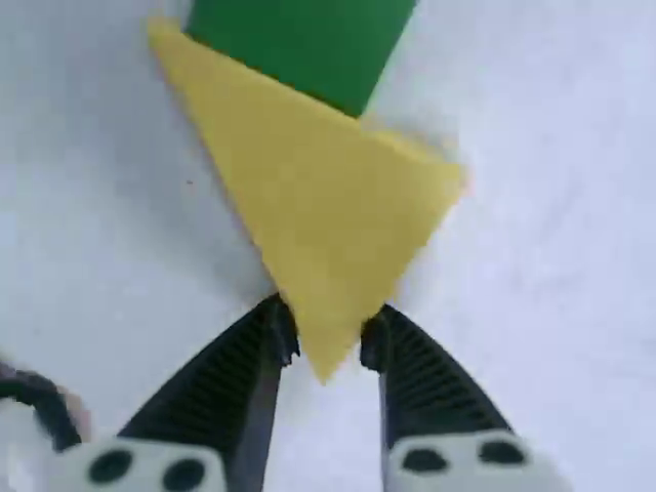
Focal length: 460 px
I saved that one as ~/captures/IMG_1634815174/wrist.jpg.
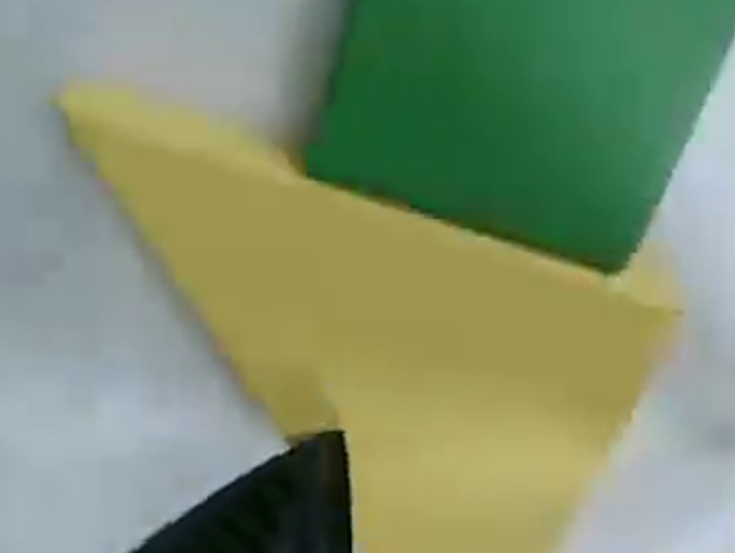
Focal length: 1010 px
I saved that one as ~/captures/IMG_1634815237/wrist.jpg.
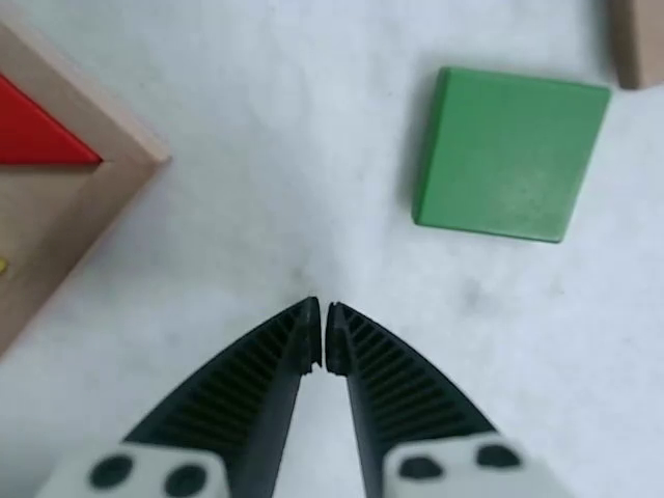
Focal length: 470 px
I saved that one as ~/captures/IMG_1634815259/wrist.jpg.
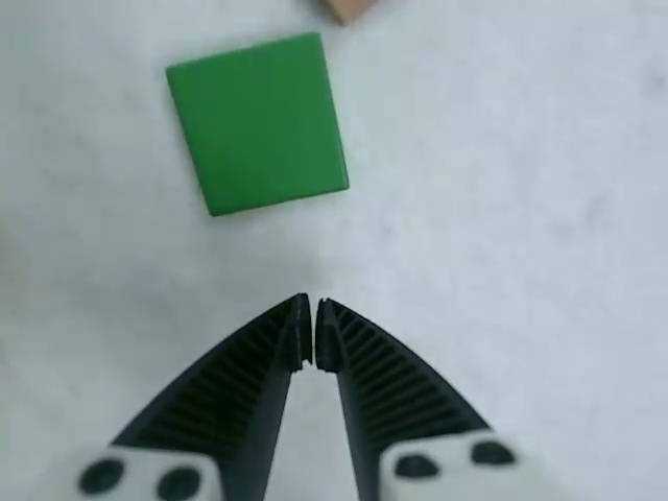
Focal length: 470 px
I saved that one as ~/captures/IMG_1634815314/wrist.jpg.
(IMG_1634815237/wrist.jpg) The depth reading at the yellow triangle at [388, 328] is 4.5 inches.
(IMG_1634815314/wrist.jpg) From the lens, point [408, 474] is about 2.9 inches away.
